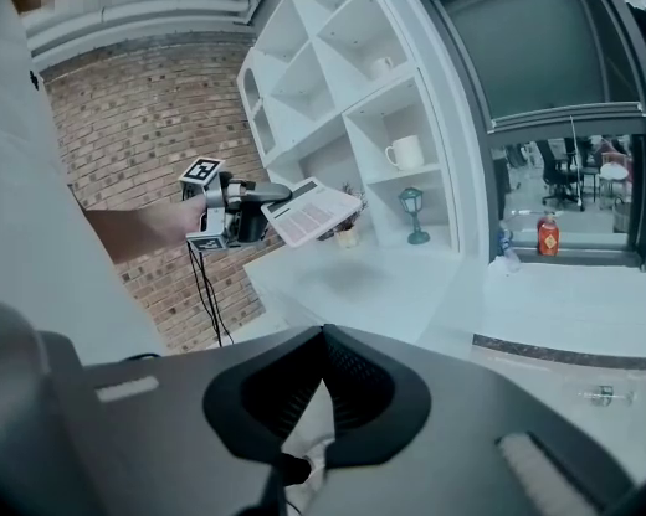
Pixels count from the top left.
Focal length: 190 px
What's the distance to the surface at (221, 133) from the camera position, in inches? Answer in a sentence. The range from the camera to the surface at (221, 133) is 38.1 in.
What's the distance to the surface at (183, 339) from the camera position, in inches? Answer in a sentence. The range from the camera to the surface at (183, 339) is 38.7 in.
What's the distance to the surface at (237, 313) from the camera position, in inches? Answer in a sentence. The range from the camera to the surface at (237, 313) is 46.7 in.
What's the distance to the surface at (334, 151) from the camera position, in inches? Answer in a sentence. The range from the camera to the surface at (334, 151) is 37.5 in.
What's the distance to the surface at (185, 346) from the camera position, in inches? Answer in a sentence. The range from the camera to the surface at (185, 346) is 39.2 in.
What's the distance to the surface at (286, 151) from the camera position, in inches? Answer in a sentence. The range from the camera to the surface at (286, 151) is 33.5 in.
